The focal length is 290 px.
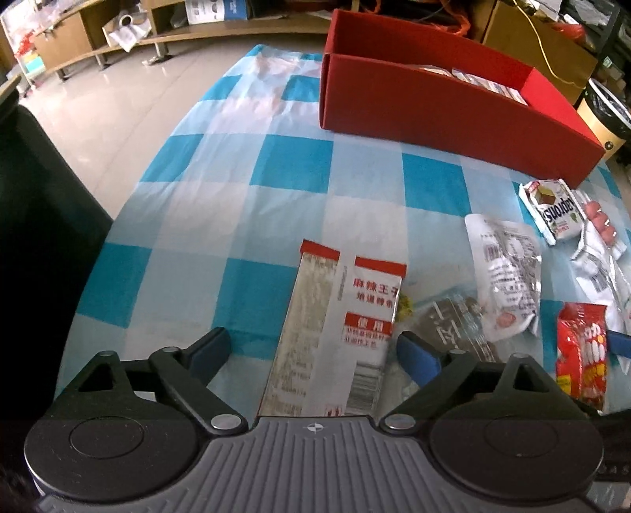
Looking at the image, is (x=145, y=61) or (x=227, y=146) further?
(x=145, y=61)

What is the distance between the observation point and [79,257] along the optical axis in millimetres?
172

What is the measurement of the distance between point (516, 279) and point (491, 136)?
126 millimetres

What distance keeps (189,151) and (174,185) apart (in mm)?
37

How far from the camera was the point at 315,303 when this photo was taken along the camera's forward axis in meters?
0.155

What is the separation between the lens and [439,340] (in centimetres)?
15.2

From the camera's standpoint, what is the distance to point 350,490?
4.1 cm

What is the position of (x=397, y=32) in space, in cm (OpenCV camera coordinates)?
(9.8, -28.2, 26.4)

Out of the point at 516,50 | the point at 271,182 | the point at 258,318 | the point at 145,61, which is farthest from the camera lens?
the point at 145,61

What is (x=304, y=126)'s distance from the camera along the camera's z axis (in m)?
0.227

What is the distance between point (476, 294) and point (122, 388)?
0.189 metres

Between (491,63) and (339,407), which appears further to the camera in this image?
(491,63)

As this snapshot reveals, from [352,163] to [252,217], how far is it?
8.5 cm

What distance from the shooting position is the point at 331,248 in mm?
180

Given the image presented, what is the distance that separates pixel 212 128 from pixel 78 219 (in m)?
0.137

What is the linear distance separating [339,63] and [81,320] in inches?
9.87

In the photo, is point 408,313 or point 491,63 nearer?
point 408,313

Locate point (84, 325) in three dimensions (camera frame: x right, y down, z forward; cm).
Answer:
(-15.9, 4.1, 15.3)

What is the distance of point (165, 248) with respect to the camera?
6.96 inches

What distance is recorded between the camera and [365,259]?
0.164 meters

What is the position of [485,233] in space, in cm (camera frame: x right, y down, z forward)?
(11.4, -2.2, 17.6)

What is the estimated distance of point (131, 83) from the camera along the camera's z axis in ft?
2.482

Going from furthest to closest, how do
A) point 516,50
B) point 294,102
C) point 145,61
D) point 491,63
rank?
point 145,61
point 516,50
point 491,63
point 294,102
